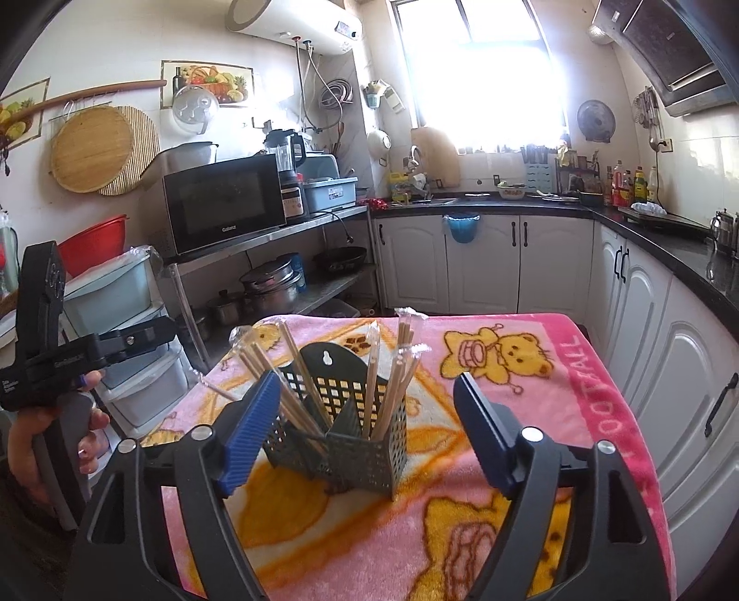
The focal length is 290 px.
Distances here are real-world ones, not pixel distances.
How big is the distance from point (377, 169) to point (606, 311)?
167.4 centimetres

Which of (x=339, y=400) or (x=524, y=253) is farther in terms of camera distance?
(x=524, y=253)

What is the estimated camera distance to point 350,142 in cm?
174.3

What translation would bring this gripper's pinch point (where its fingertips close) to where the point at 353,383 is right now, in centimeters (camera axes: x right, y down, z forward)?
(-1.7, 5.3, 18.0)

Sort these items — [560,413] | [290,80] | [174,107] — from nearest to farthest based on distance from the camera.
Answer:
[560,413]
[174,107]
[290,80]

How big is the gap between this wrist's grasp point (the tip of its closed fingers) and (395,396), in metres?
0.099

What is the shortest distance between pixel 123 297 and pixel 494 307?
169.8cm

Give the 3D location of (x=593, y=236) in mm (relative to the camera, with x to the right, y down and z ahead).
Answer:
(1136, -337, 1056)

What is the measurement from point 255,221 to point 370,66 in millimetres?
1795

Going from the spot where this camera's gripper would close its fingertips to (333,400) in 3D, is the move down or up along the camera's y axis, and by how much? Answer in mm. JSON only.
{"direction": "down", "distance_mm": 80}

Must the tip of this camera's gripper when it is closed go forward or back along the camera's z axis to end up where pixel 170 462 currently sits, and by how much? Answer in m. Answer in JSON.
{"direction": "back", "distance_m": 0.069}

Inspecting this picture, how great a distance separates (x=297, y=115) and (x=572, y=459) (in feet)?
6.503

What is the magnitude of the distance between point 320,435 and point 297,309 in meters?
0.979

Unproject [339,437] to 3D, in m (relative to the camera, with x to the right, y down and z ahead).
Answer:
(-0.026, 0.125, 0.246)

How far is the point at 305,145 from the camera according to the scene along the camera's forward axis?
1.127m

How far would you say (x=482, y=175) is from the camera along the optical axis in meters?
1.721

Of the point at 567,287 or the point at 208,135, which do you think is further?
the point at 567,287

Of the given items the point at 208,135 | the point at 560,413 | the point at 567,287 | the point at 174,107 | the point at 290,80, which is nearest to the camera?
the point at 560,413

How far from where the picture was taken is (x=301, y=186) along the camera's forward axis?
1.159m

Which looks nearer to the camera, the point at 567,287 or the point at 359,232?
the point at 567,287

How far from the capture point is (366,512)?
0.836ft

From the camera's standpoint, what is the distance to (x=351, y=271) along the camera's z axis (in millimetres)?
1591

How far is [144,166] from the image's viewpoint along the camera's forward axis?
2.551ft

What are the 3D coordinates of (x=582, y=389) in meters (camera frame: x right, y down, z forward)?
(0.344, 0.136, 0.341)

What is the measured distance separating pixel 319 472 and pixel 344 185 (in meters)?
1.460

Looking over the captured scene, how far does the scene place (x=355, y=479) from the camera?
0.909ft

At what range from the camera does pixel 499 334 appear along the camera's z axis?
1.797 feet
